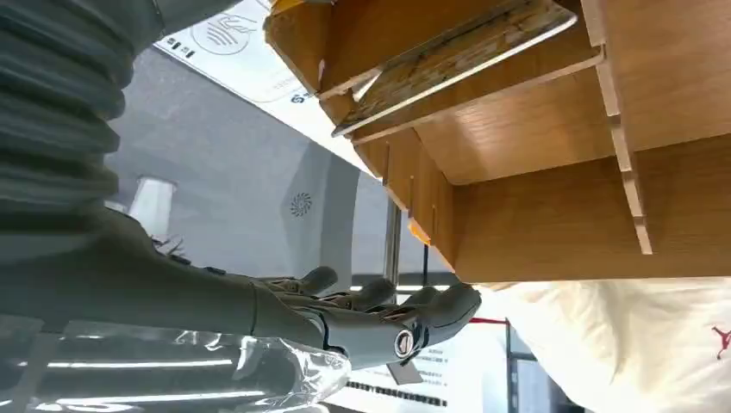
closest to lens, point (694, 42) or point (669, 287) ... point (694, 42)
point (554, 263) camera distance ... 189 millimeters
sensor-to-point (477, 153) distance ... 214 millimeters
depth separation point (710, 35) to point (709, 329) ... 405 millimeters
camera-to-point (679, 70) distance ... 147 millimeters
